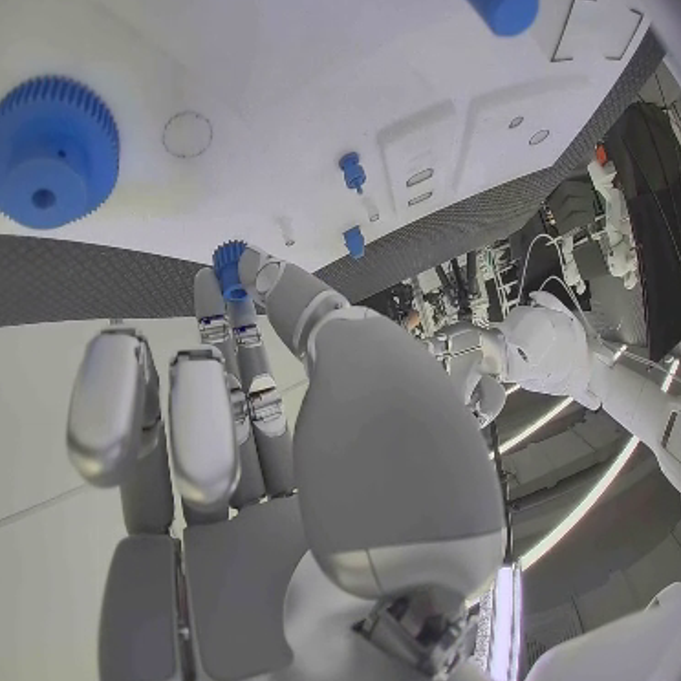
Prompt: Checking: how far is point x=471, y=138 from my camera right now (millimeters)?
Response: 156 mm

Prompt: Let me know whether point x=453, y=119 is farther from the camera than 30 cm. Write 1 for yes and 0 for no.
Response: 0

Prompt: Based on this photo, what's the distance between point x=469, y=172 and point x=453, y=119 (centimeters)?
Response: 9.0 cm

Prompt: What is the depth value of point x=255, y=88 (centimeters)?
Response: 8.1 cm

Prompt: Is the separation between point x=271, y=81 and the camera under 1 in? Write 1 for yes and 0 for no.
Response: 0

